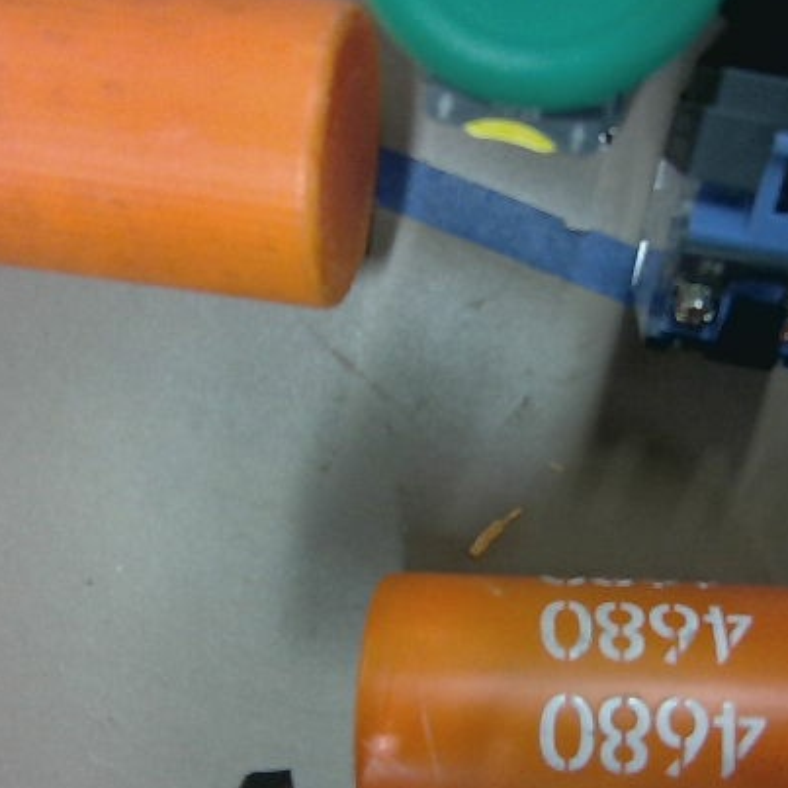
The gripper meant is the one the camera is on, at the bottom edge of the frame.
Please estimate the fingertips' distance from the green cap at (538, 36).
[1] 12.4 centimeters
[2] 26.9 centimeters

1

